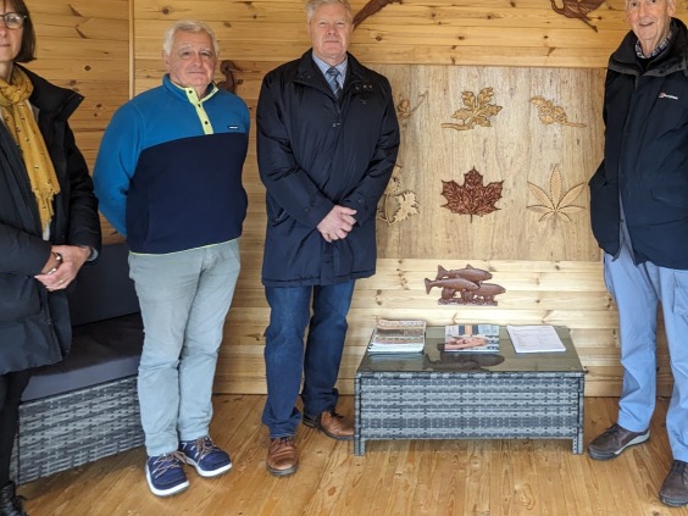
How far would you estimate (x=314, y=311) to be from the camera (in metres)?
3.07

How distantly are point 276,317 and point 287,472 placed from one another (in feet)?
1.97

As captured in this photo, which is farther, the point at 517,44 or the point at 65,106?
the point at 517,44

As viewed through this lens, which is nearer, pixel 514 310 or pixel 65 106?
pixel 65 106

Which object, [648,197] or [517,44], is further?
[517,44]

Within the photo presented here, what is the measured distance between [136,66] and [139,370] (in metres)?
1.59

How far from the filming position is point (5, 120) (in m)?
2.16

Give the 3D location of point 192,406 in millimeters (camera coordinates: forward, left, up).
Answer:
(2839, 587, -579)

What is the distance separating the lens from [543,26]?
131 inches

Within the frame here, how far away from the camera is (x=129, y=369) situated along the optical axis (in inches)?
112

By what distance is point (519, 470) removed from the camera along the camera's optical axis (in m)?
2.75

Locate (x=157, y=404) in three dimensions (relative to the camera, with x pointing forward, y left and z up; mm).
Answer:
(2745, 693, -548)

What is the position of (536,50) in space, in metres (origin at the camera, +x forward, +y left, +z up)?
(3.34, -0.93, 1.01)

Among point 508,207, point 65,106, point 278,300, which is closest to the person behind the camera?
point 65,106

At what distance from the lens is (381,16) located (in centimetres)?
339

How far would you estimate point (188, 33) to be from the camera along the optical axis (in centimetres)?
259

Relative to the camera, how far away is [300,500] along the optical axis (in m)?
2.61

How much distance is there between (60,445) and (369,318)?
1498 millimetres

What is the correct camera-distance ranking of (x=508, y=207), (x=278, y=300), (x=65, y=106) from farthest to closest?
(x=508, y=207)
(x=278, y=300)
(x=65, y=106)

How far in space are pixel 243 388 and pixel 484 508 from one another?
156 centimetres

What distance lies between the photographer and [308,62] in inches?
111

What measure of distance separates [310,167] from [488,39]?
1217 mm

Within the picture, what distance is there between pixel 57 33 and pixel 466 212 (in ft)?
6.85
